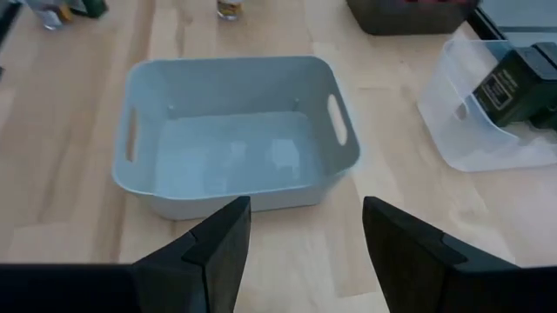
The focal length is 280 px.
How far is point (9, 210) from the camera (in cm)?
25.8
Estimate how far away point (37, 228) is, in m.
0.252
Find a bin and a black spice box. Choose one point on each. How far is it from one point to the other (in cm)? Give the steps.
Bin: at (235, 130), depth ≈ 32.7 cm
Black spice box: at (508, 83), depth ≈ 32.5 cm
Offset across the image ≈ 32.3 cm
Depth offset = 32.7 - 32.5 = 0.2 cm
Total distance = √(offset across the image² + depth offset²) = √(32.3² + 0.2²) = 32.3 cm
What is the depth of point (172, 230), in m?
0.262
